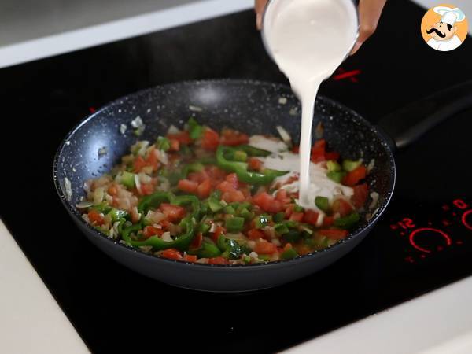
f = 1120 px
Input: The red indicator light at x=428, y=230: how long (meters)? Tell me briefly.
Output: Best guess, 0.033 meters.
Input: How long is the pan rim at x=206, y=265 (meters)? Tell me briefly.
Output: Somewhere around 0.266 meters.
